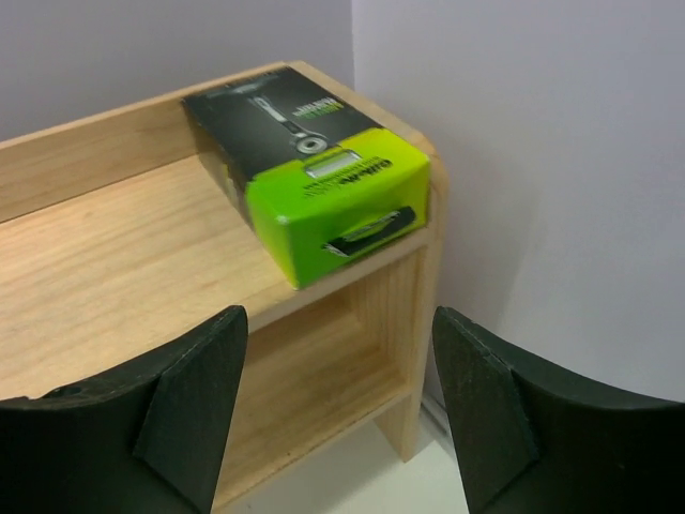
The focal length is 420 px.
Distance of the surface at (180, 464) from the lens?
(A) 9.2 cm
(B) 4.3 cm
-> (A)
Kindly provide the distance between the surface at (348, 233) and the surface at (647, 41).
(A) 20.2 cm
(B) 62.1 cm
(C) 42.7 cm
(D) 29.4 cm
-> (A)
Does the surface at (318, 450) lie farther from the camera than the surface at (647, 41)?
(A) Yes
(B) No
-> (A)
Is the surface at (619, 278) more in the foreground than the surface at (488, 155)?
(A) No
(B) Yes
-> (B)
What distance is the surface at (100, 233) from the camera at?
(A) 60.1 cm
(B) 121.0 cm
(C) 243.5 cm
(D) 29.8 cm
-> (D)
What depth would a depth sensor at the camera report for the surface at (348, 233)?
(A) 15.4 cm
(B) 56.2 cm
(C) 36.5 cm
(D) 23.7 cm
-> (D)
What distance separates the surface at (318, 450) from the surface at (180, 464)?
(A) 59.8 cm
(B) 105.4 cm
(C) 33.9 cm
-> (C)
